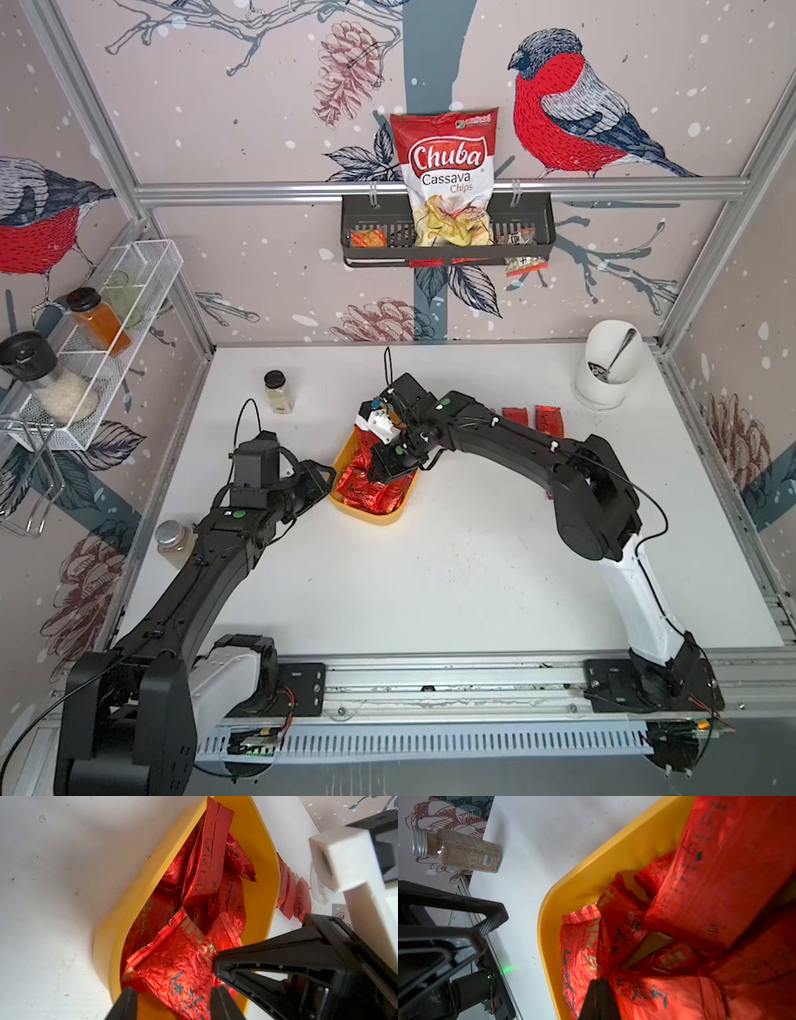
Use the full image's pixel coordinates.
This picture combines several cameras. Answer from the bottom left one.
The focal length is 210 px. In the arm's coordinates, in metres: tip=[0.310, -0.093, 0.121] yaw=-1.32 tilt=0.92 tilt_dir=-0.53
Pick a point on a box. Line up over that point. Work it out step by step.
Box: at (257, 831)
Where the gripper would land: (88, 955)
Gap right in the image ≈ 0.187 m
Gap up in the image ≈ 0.128 m
Image right, in the arm's axes = (cos(yaw), sin(yaw)) = (cos(-1.32), sin(-1.32)) = (0.248, -0.969)
Image up, in the arm's axes = (-sin(yaw), cos(yaw)) = (0.969, 0.248)
Move = gap right × image right + gap up × image up = 0.187 × (0.248, -0.969) + 0.128 × (0.969, 0.248) = (0.170, -0.149) m
New position = tip + move = (0.310, -0.093) + (0.170, -0.149) = (0.480, -0.242) m
Distance to move = √(0.170² + (-0.149)²) = 0.226 m
Lined up before moving (within 0.02 m)? 0.226 ≥ 0.02, so no
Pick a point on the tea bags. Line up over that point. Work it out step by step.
Tea bags: at (172, 974)
Where the gripper would land: (88, 955)
Gap right in the image ≈ 0.033 m
Gap up in the image ≈ -0.007 m
Image right, in the arm's axes = (cos(yaw), sin(yaw)) = (cos(-1.32), sin(-1.32)) = (0.248, -0.969)
Image up, in the arm's axes = (-sin(yaw), cos(yaw)) = (0.969, 0.248)
Move = gap right × image right + gap up × image up = 0.033 × (0.248, -0.969) + (-0.007) × (0.969, 0.248) = (0.001, -0.034) m
New position = tip + move = (0.310, -0.093) + (0.001, -0.034) = (0.311, -0.127) m
Distance to move = √(0.001² + (-0.034)²) = 0.034 m
Lined up before moving (within 0.02 m)? 0.034 ≥ 0.02, so no
